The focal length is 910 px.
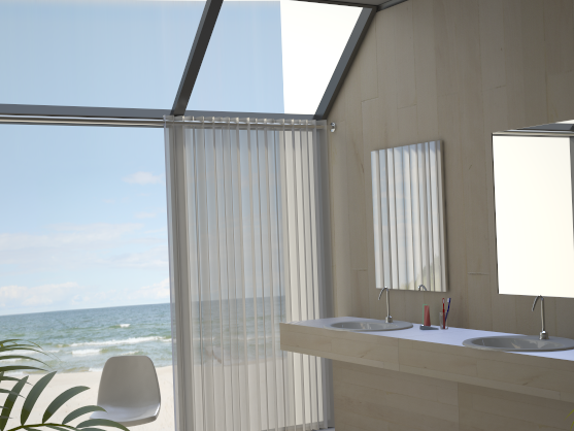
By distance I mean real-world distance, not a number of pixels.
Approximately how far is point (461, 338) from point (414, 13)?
199 centimetres

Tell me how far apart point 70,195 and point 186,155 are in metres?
10.2

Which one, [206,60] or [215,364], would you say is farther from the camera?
[206,60]

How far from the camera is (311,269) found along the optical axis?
6.10 m

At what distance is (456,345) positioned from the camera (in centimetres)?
448

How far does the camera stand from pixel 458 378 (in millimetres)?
4473

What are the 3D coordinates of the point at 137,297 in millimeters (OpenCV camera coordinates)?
(-2608, 1431, 15769)

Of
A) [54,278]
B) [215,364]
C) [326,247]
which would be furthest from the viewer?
[54,278]

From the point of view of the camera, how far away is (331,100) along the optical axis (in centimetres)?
621

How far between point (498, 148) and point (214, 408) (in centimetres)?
236

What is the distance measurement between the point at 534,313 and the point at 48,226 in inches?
466

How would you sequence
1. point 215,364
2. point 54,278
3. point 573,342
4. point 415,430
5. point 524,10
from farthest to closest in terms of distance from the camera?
point 54,278, point 215,364, point 415,430, point 524,10, point 573,342

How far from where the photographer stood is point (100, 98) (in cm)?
1568

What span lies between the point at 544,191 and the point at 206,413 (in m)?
2.49

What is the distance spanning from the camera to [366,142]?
19.5 feet

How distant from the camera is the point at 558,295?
15.2 feet

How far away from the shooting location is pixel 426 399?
17.3ft

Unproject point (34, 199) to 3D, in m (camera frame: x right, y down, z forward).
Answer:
(-4.29, -0.27, 15.26)

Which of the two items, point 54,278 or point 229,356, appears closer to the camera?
point 229,356

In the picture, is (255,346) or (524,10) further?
(255,346)

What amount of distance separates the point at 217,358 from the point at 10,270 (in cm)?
1026

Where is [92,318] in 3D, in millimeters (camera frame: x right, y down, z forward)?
(-3358, 1769, 15527)

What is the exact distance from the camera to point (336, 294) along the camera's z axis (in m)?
6.26
